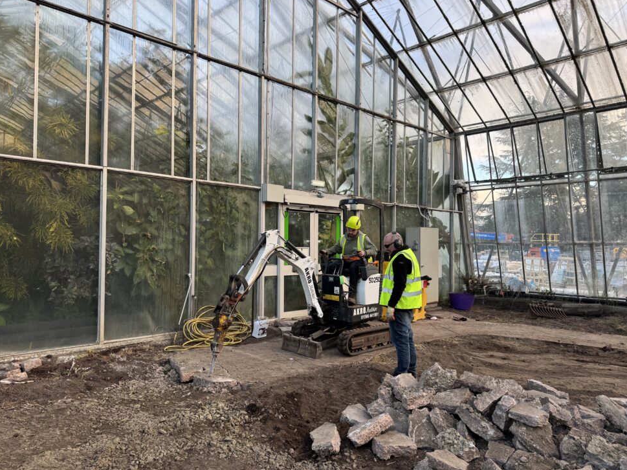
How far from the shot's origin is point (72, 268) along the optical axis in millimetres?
6380

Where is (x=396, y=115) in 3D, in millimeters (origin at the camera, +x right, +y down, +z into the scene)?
(2327, -3360, 12292)

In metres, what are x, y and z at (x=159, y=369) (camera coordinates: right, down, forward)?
(-2.13, 1.86, 6.02)

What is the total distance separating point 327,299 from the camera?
22.9 ft

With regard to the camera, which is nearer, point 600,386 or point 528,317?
point 600,386

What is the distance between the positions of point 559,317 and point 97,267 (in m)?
10.4

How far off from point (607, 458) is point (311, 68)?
9070 mm

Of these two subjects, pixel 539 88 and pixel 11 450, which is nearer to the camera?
pixel 11 450

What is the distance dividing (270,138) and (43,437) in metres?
6.60

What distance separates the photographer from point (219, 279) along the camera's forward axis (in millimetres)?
8202

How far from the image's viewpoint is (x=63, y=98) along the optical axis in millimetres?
6468

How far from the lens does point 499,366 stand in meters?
6.58

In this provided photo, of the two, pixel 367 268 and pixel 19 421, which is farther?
pixel 367 268

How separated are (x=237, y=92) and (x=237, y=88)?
84 mm

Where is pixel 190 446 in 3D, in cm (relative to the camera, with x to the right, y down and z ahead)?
(-108, 185, 383)

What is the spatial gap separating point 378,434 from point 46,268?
5081mm

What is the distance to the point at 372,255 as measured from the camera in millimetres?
6854

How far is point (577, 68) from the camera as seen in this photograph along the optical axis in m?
10.8

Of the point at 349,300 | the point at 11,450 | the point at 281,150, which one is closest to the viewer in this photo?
the point at 11,450

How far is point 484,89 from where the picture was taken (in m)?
12.4

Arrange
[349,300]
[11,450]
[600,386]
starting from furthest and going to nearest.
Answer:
1. [349,300]
2. [600,386]
3. [11,450]

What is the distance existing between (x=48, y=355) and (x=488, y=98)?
40.2 ft

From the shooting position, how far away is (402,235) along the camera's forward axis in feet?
41.4
